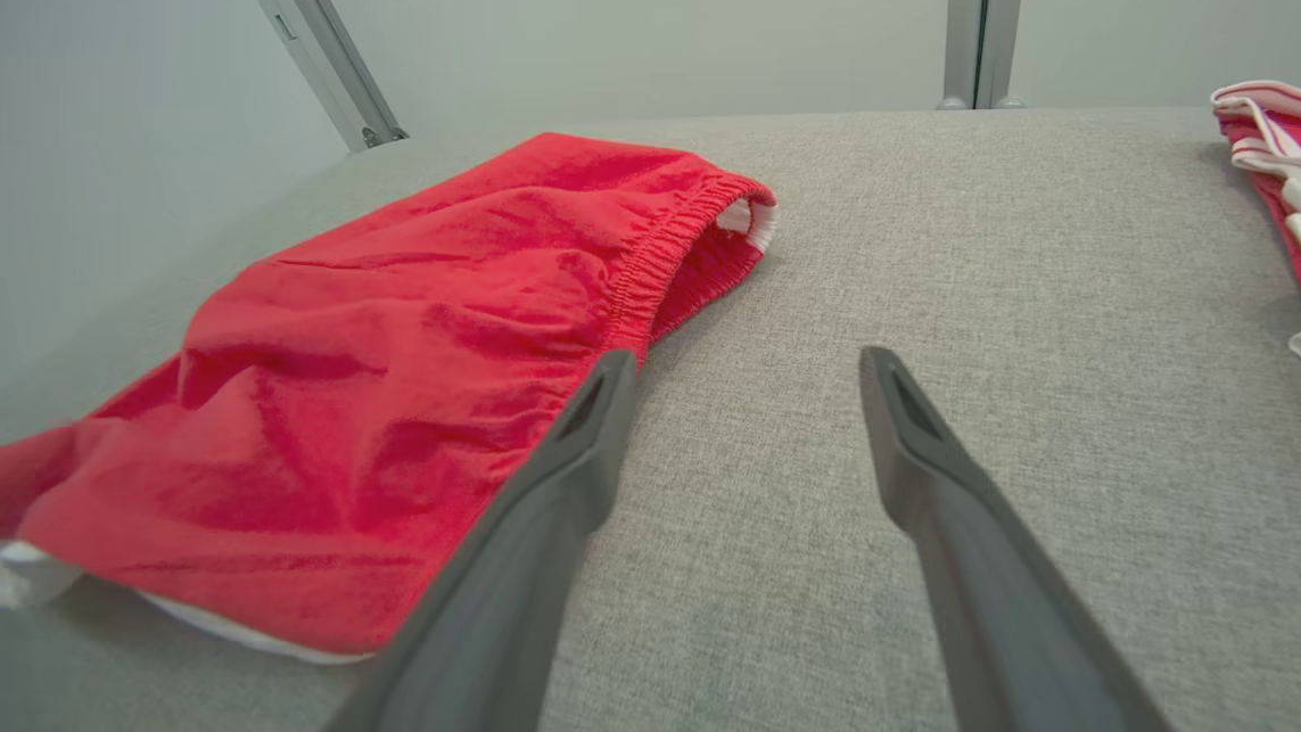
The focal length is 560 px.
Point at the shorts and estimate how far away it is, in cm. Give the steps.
Pixel: (397, 369)
Edge pixels: (133, 588), (717, 166)
Span in pixels = √((717 - 133)² + (588 - 166)²) = 721 px
Real span ≈ 22.9 cm
Distance = focal length × real span / span in pixels = 560 × 22.9 / 721 = 17.8 cm
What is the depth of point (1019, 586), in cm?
6.3
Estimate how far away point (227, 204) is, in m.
0.77
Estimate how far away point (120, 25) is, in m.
0.64
